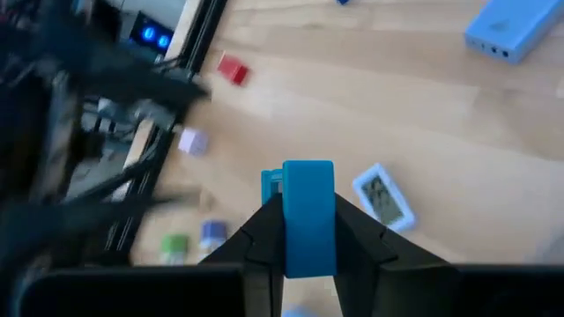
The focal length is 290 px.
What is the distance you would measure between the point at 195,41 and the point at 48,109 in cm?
49.7

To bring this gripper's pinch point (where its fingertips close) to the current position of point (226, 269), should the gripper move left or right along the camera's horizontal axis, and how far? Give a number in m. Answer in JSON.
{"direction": "left", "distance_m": 0.017}

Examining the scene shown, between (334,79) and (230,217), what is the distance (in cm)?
24.3

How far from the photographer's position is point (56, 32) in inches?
5.18

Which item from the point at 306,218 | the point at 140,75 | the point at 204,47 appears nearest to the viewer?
the point at 306,218

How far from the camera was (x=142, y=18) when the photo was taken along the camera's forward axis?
218.8cm

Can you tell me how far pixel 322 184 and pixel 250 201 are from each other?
32.5 cm

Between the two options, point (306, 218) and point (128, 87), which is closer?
point (306, 218)

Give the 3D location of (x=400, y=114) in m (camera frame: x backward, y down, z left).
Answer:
(-0.288, -0.042, -0.121)

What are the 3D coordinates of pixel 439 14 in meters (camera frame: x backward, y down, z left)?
(-0.284, -0.143, -0.159)

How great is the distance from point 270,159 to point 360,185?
0.14 meters

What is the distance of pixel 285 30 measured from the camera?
43.4 cm

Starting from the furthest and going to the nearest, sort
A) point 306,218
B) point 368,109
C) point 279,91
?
point 279,91
point 368,109
point 306,218

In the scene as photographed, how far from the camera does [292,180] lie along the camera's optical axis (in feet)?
0.28

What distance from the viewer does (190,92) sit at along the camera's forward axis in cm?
14.4

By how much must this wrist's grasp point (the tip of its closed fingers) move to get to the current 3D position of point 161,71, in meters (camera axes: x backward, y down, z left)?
(-0.033, -0.061, 0.070)

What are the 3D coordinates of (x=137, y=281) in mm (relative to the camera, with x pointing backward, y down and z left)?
(-35, 15, 18)

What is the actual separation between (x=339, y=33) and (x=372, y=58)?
66 millimetres

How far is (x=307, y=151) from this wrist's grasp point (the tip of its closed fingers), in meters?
0.25

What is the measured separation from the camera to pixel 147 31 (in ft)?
7.26

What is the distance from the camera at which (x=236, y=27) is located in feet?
1.73

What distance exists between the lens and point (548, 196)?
0.20 meters

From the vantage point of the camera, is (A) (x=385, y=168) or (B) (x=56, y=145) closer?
(B) (x=56, y=145)

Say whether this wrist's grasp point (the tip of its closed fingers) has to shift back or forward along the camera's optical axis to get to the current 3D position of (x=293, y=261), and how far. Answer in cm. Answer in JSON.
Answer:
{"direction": "back", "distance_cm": 2.7}

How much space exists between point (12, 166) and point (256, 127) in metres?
0.31

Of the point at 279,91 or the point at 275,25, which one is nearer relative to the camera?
the point at 279,91

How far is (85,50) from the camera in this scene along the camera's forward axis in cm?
13.6
